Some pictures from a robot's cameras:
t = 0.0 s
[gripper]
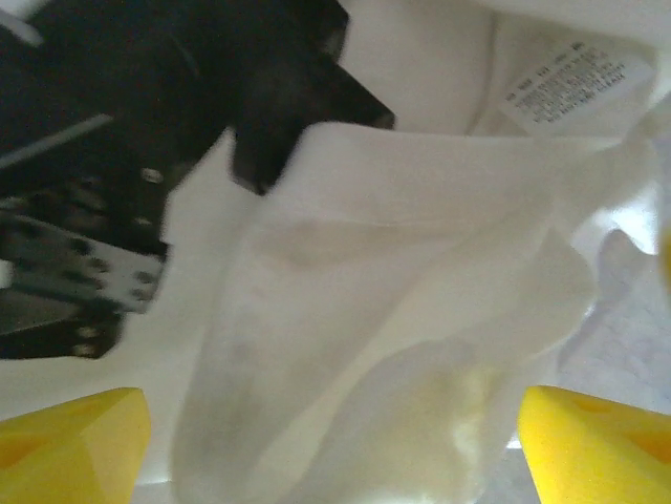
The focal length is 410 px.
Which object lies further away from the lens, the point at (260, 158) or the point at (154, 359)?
The point at (154, 359)
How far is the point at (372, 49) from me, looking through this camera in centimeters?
About 12.2 centimeters
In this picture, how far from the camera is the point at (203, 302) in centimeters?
About 12.1 centimeters
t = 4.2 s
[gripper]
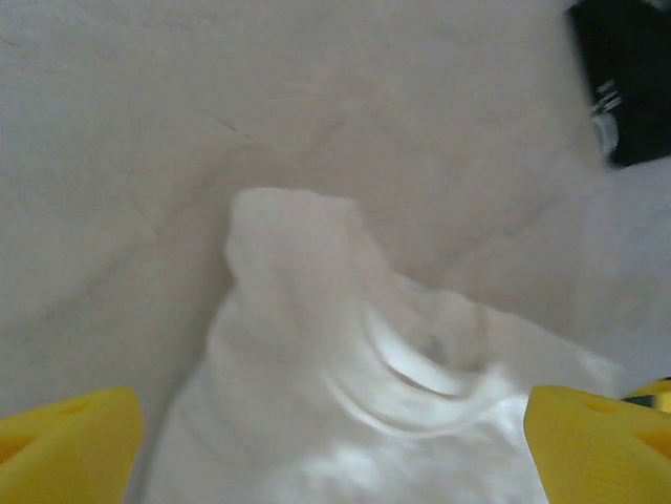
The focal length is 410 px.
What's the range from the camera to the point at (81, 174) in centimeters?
About 17.0 centimeters
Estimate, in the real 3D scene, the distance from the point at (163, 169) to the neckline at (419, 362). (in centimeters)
About 15.7 centimeters
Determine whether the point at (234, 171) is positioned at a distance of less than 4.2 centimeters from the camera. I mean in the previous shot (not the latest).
No
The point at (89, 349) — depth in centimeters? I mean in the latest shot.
About 16.3 centimeters
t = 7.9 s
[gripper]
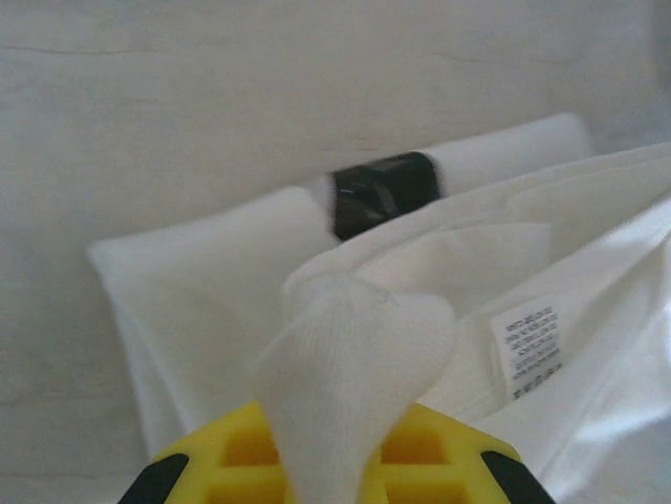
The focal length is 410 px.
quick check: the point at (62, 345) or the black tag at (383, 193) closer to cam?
The point at (62, 345)
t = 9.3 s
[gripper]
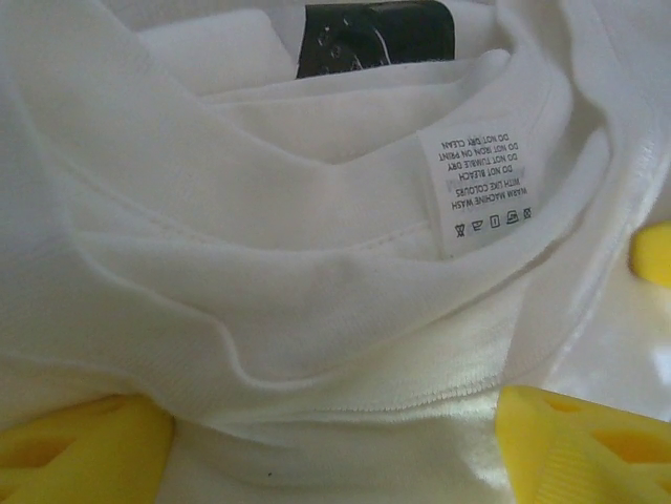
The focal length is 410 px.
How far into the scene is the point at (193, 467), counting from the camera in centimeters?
About 8.9 centimeters
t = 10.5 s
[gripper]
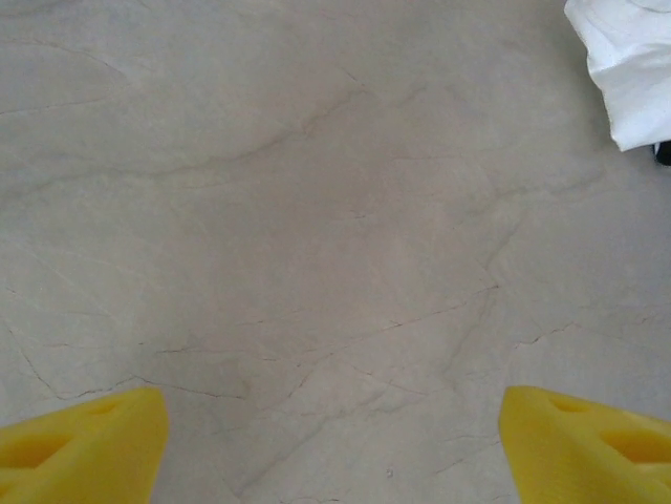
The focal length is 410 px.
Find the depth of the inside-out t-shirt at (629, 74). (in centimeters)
About 37.2 centimeters
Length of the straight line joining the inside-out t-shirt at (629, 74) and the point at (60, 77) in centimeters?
About 45.6 centimeters
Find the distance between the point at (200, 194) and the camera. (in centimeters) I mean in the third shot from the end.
About 13.6 centimeters
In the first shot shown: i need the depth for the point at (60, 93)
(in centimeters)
About 6.9 centimeters
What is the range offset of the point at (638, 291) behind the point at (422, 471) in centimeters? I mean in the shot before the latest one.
About 3.8 centimeters
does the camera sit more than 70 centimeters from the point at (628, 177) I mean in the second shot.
No
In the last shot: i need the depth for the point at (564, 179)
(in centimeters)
About 38.2 centimeters
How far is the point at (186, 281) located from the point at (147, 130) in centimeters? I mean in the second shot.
About 7.0 centimeters
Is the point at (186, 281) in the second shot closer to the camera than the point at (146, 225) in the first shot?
No
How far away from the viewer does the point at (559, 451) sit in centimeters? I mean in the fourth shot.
About 7.0 centimeters
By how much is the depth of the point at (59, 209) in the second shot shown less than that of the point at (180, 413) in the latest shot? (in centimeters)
5.7 centimeters
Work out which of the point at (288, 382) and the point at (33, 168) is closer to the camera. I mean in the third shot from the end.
The point at (288, 382)
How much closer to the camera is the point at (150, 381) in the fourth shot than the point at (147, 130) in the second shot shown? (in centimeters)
10.6 centimeters
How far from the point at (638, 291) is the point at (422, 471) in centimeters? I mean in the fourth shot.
About 9.7 centimeters
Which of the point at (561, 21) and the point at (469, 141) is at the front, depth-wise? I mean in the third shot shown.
The point at (469, 141)
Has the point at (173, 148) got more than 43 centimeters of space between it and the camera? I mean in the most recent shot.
No
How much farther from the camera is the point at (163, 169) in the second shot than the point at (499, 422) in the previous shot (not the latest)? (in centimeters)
9.3 centimeters
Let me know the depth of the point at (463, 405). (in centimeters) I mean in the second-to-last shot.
About 9.5 centimeters
